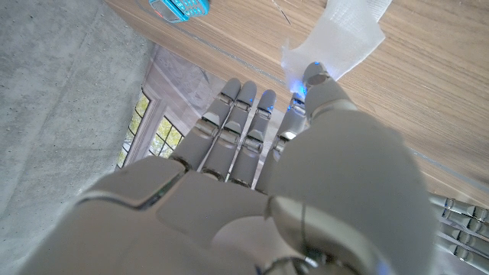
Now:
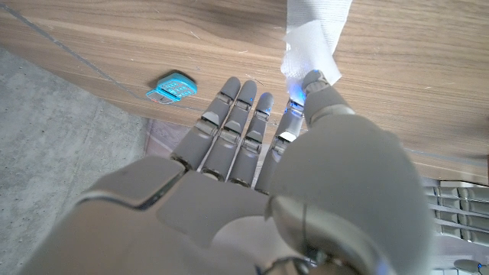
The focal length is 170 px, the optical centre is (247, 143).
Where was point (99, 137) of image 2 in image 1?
[97, 47]
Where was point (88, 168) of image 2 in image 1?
[82, 77]
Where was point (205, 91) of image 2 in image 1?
[217, 16]
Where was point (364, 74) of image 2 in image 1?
[423, 36]
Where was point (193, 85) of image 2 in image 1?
[205, 2]
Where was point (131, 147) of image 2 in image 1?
[131, 69]
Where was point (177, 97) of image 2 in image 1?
[185, 15]
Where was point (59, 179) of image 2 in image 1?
[50, 79]
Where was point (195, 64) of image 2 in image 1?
out of view
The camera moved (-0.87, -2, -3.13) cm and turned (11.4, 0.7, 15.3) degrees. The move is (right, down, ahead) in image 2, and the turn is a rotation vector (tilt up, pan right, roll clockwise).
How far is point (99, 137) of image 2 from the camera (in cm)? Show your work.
Match in image 1: (97, 47)
Lens distortion: small, but non-square pixels can throw off triangulation
Depth ≈ 66.2 cm
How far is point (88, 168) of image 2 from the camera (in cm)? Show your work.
Match in image 1: (82, 77)
Lens distortion: small, but non-square pixels can throw off triangulation
Depth ≈ 63.8 cm
